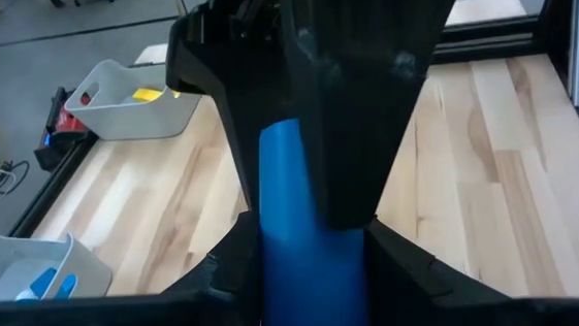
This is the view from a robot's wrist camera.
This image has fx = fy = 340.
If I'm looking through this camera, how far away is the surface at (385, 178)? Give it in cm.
7.4

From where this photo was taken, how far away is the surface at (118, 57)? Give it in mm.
2846

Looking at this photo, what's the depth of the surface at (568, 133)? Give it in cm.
38.6

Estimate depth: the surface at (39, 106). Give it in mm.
2617

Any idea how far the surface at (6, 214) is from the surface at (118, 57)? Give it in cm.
155.4

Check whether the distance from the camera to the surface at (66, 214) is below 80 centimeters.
Yes.

